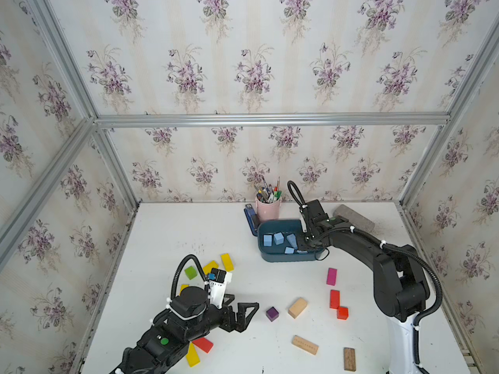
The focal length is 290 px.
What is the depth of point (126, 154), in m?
1.071
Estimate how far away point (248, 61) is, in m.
0.861
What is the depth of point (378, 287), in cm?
58.1
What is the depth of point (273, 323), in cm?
89.3
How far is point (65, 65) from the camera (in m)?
0.804
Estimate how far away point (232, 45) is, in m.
0.824
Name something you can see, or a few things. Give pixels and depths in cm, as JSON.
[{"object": "purple cube block", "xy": [271, 313], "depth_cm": 89.0}, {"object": "tan wood block", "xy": [301, 303], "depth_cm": 91.9}, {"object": "red square block", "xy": [342, 312], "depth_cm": 90.2}, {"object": "pink pen cup", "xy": [265, 212], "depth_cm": 113.2}, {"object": "pens in cup", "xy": [267, 195], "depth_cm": 112.5}, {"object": "dark brown wood block", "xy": [349, 353], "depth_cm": 82.6}]
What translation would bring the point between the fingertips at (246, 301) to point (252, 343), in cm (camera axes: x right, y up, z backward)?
1.3, -14.7, -8.9
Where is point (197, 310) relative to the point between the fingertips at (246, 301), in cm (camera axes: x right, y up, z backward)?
-9.0, 2.8, 18.2
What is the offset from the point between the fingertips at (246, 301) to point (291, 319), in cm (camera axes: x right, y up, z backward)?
13.6, -8.9, -13.2
